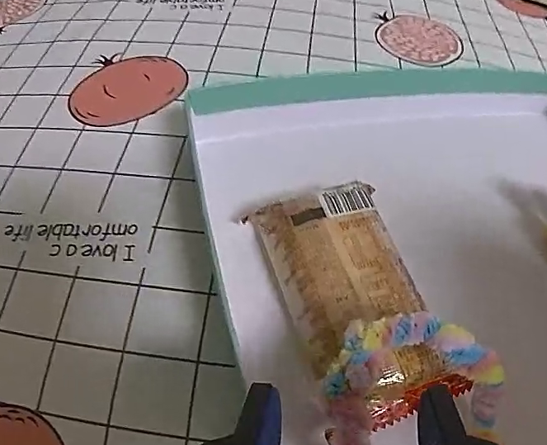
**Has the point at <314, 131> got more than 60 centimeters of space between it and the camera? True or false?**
false

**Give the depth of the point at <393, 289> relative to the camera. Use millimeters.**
roughly 170 millimeters

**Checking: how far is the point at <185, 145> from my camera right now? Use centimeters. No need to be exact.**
roughly 25 centimeters

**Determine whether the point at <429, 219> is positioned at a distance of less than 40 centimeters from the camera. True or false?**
true

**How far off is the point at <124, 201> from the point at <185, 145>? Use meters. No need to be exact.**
roughly 0.04 meters

